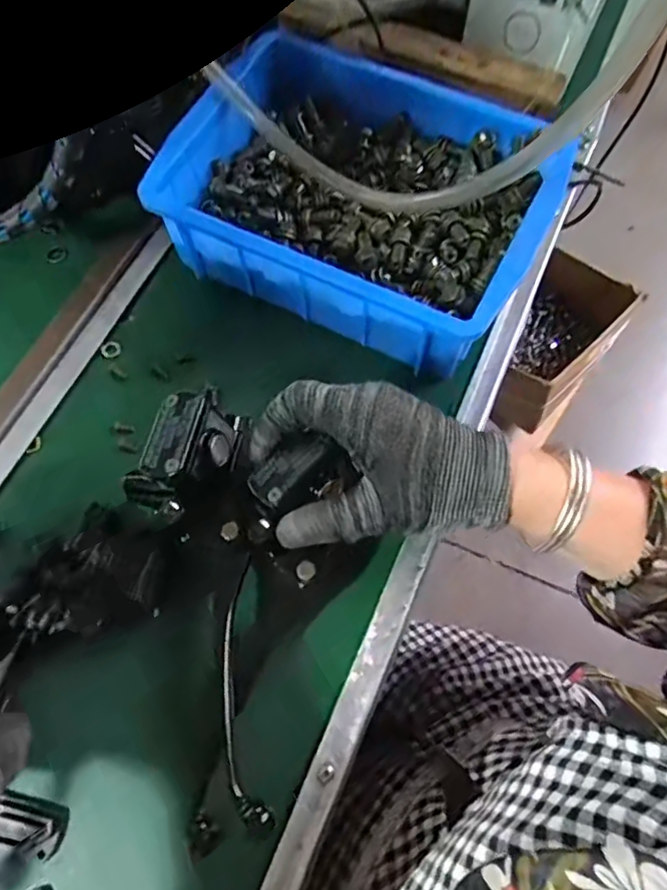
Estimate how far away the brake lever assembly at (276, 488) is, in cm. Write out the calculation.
Edges: (331, 440), (243, 823)
Actual size: about 20.3 cm
Apparent size = sqrt((331 - 243)^2 + (823 - 440)^2) = 393 px
Focal length: about 590 px
Depth = focal length * actual size / apparent size = 590 * 20.3 / 393 = 30.5 cm
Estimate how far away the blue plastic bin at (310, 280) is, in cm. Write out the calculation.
Edges: (179, 122), (527, 272)
Actual size: about 27.1 cm
Apparent size = sqrt((527 - 179)^2 + (272 - 122)^2) = 379 px
Depth = focal length * actual size / apparent size = 590 * 27.1 / 379 = 42.2 cm
